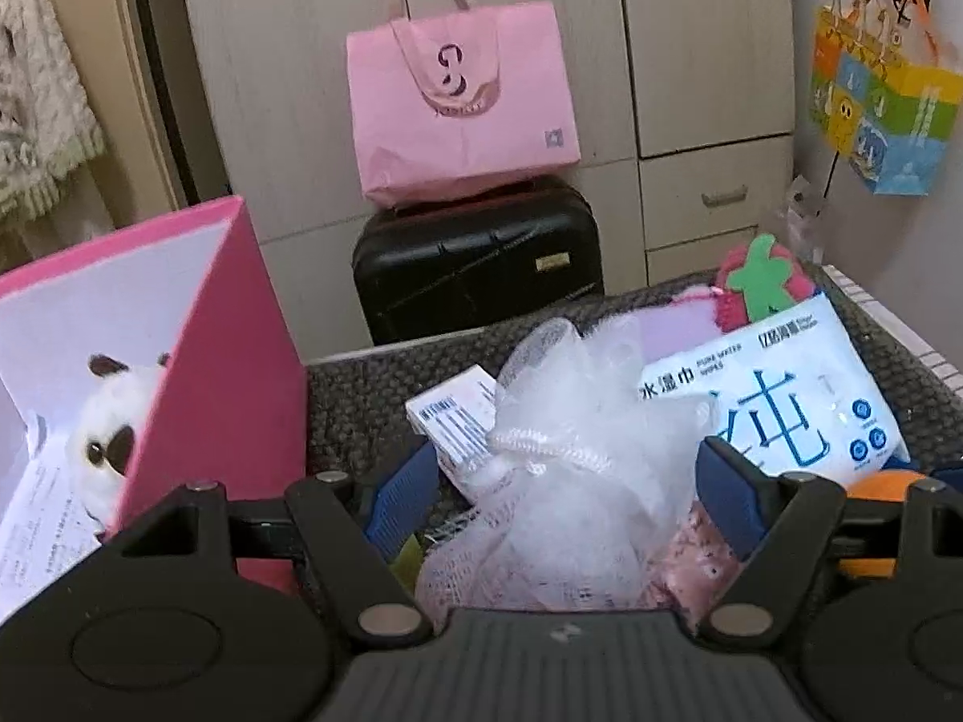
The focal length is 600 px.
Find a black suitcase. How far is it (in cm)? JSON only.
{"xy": [511, 252], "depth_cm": 81.5}
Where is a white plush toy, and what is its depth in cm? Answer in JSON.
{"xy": [102, 443], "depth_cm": 17.6}
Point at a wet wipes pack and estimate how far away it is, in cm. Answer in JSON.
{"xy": [796, 396], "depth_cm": 19.8}
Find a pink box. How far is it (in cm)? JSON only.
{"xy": [182, 284], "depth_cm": 26.0}
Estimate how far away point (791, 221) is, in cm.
110.3
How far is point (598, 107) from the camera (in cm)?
99.0
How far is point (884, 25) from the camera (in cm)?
66.0
